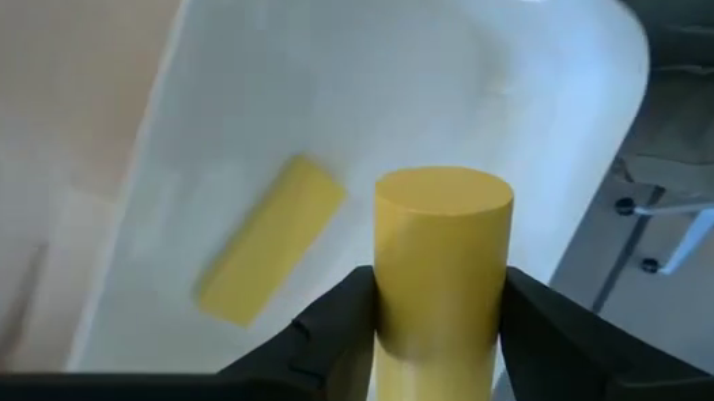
Q: In the picture, would the yellow bar be moved right or left to get to the yellow cylinder?
Options: right | left
A: right
Q: Is a gripper opening of 1.5 cm wide enough to fit around the yellow bar?
Options: Yes | No
A: No
Q: The yellow cylinder doesn't move, so does the yellow bar have to travel farther from the camera or closer to the camera to get to it?
Options: farther | closer
A: closer
